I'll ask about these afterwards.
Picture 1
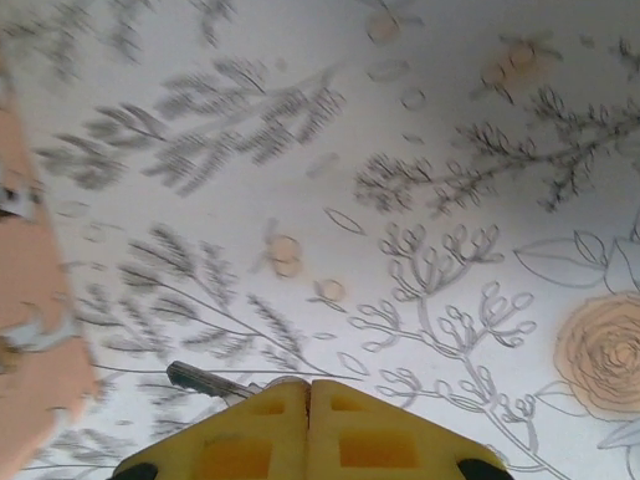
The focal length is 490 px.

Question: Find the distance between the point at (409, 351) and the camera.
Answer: ~15.7 cm

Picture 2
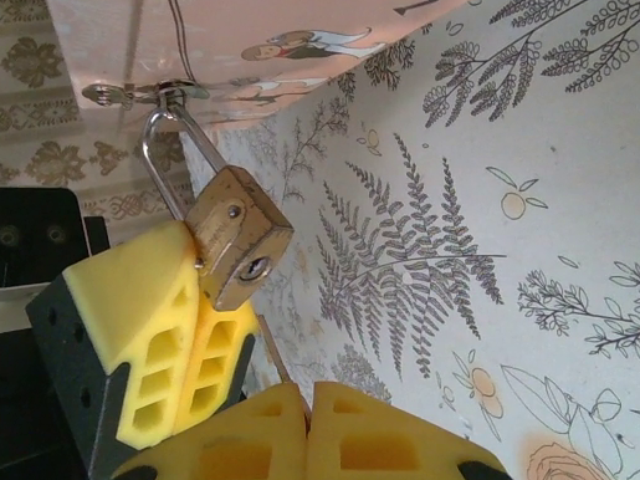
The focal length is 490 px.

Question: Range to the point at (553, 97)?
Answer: ~11.9 cm

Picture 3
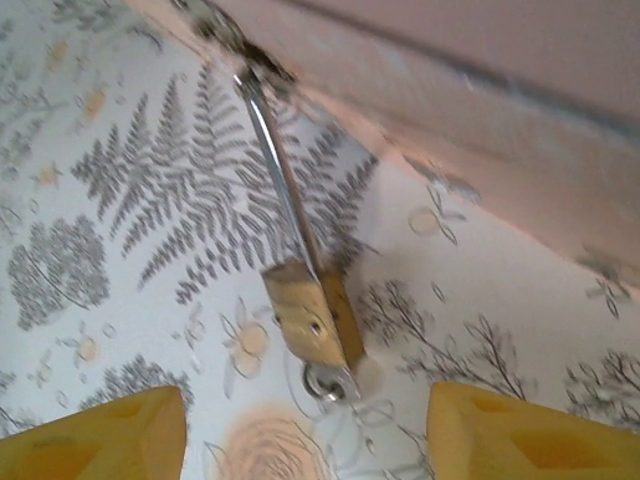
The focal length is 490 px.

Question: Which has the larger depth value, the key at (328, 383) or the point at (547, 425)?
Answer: the key at (328, 383)

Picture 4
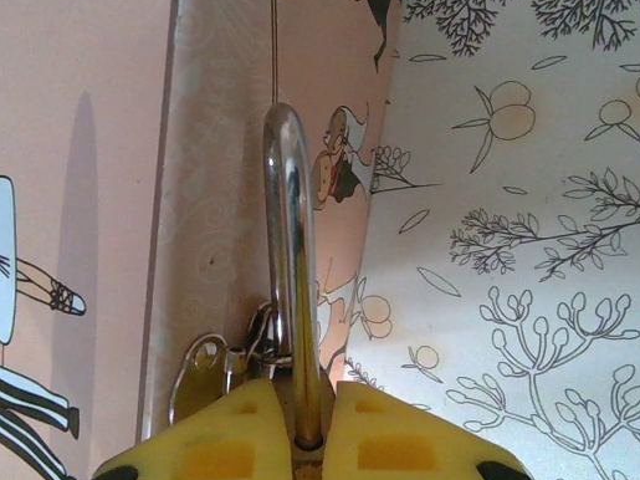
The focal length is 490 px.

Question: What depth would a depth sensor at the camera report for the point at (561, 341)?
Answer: ~12.7 cm

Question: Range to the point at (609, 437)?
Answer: ~12.5 cm

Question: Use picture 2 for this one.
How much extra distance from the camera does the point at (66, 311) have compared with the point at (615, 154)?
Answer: ~2.5 cm

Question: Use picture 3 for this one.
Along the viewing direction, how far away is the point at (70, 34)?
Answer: ~26.3 cm

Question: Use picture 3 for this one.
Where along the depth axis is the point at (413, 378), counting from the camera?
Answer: ~13.6 cm

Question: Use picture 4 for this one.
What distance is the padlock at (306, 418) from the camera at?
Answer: ~8.4 cm

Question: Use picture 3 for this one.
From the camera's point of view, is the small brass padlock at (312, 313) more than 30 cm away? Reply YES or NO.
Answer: NO

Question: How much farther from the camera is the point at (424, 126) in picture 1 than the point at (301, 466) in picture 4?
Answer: 6.7 cm

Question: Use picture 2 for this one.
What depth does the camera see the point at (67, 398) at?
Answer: ~13.6 cm

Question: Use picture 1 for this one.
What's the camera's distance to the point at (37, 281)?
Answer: ~15.8 cm

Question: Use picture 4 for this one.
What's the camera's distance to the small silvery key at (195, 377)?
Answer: ~9.3 cm

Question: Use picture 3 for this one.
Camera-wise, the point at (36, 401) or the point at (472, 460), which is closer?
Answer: the point at (472, 460)

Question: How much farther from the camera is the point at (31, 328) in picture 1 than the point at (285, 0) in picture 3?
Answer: 7.7 cm

